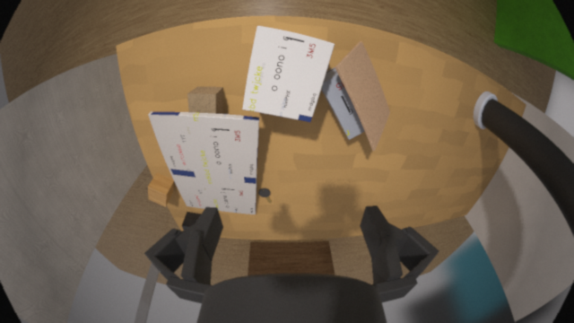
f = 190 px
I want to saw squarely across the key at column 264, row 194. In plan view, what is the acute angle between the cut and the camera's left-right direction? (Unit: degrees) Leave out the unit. 7
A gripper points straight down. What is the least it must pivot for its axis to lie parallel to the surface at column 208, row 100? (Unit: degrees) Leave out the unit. 90
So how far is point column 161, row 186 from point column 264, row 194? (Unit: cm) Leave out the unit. 21.5
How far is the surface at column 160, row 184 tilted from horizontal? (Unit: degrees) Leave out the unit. 90
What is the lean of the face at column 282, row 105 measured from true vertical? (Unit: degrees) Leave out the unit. 90
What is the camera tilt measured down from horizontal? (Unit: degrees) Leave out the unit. 54
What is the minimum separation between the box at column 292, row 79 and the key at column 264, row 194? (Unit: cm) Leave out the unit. 18.6
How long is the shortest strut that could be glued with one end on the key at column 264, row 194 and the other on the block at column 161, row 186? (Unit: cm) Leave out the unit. 18.4
